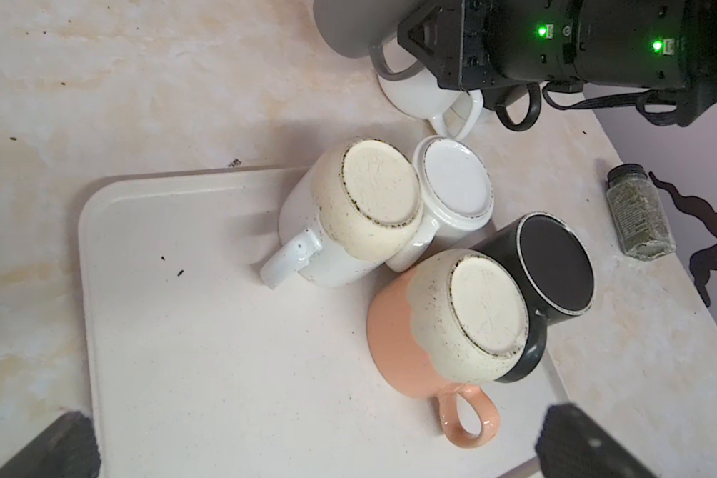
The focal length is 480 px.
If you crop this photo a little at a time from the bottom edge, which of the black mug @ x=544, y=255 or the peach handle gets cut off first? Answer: The peach handle.
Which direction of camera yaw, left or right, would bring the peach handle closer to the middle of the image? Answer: Right.
